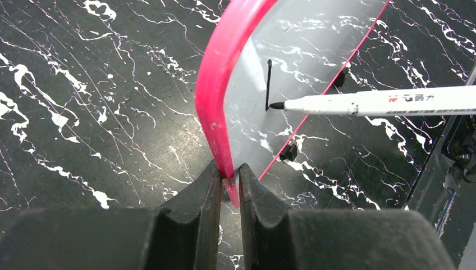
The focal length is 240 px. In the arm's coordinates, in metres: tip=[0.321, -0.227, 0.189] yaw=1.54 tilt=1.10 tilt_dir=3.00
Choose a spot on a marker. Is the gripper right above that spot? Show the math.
Marker: at (442, 100)
Going straight down, the gripper lands at: (201, 178)
Error right in the picture: about 0.060 m
Error up in the picture: about 0.018 m
Picture right, in the arm's axes = (cos(yaw), sin(yaw)) = (cos(1.54), sin(1.54)) = (0.031, 1.000)
Picture up, in the arm's axes = (-sin(yaw), cos(yaw)) = (-1.000, 0.031)
Move = error right * picture right + error up * picture up = 0.060 * (0.031, 1.000) + 0.018 * (-1.000, 0.031) = (-0.016, 0.061) m
Target = tip + move = (0.321, -0.227) + (-0.016, 0.061) = (0.305, -0.166) m
Length of the move = sqrt((-0.016)^2 + 0.061^2) = 0.063 m
Lined up (within 0.02 m)? 0.063 >= 0.02, so no
